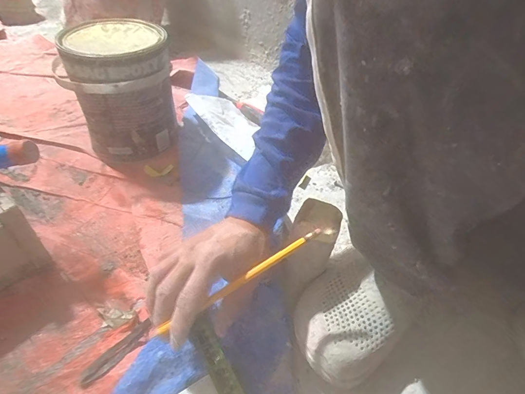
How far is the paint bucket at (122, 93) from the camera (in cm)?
56.9
